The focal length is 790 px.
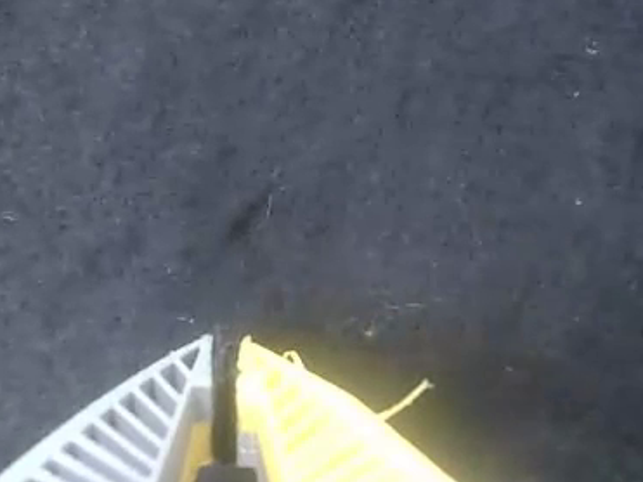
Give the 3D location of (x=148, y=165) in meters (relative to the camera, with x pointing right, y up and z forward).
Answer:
(-0.030, 0.013, 0.137)

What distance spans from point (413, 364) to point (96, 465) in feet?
0.189

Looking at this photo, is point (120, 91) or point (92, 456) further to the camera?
point (120, 91)

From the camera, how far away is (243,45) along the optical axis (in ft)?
0.455

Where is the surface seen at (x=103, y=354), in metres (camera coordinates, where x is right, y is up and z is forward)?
(-0.037, -0.019, 0.134)

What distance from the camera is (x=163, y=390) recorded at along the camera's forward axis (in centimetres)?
10.9

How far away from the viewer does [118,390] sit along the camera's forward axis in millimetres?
108

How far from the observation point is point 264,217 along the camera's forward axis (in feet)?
0.445

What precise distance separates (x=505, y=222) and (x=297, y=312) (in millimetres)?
38

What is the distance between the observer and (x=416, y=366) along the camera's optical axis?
13.3cm

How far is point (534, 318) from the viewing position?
0.133 metres

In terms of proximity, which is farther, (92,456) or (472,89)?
(472,89)

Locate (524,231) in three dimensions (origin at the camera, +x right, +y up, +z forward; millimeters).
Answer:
(34, 2, 134)

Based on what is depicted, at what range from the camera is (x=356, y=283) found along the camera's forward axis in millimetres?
134

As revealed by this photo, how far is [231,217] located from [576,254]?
5.9cm

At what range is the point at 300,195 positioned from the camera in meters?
0.136

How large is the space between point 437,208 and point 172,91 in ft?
0.167

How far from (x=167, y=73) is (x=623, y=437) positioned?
0.323 ft

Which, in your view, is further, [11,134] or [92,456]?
[11,134]

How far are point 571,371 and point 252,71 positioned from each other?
7.4cm

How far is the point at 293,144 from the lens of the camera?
0.137m
